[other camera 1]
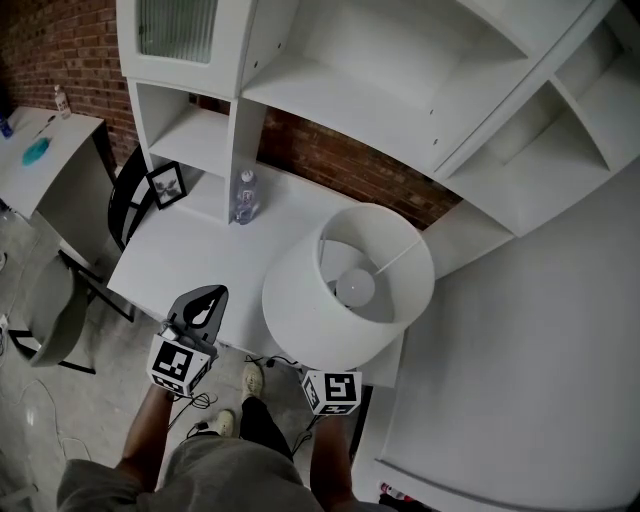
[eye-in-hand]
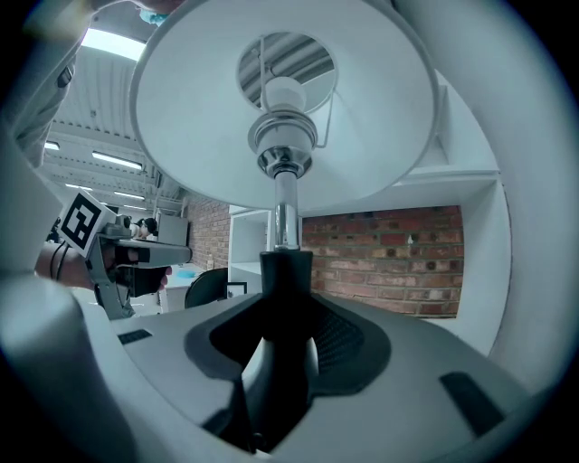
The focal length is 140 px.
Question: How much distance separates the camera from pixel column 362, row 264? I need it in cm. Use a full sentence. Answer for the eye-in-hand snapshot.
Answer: Pixel column 362, row 264 lies at roughly 56.0 centimeters from the camera.

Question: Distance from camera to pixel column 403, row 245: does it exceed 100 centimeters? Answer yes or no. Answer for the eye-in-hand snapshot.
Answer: No

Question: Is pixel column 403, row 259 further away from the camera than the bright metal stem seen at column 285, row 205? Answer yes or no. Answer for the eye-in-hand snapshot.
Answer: Yes

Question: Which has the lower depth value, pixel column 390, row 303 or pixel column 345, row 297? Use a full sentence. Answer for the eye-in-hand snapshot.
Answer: Between pixel column 390, row 303 and pixel column 345, row 297, the lens is nearest to pixel column 390, row 303.

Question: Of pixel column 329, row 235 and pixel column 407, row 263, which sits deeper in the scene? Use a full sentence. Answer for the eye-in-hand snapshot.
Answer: As for pixel column 329, row 235 and pixel column 407, row 263, the farther away is pixel column 329, row 235.

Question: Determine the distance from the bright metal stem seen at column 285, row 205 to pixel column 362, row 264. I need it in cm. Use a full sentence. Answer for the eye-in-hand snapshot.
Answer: The 3D distance between the bright metal stem seen at column 285, row 205 and pixel column 362, row 264 comes to 58.9 centimeters.

